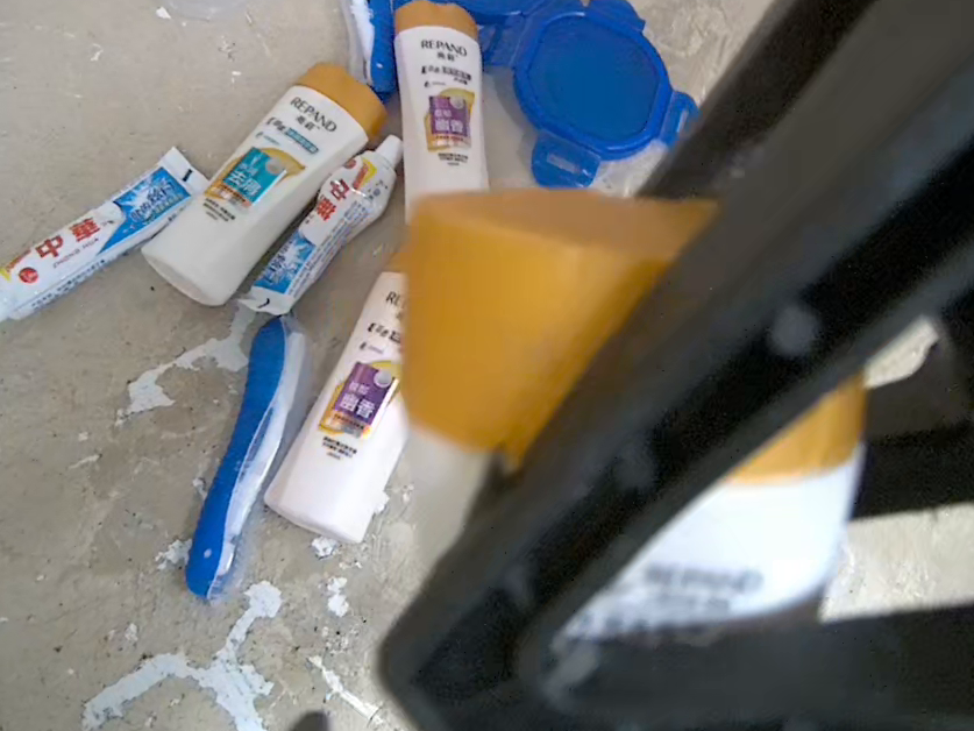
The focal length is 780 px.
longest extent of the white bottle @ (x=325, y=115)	4.7 inches.
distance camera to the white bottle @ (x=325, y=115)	13.9 inches.
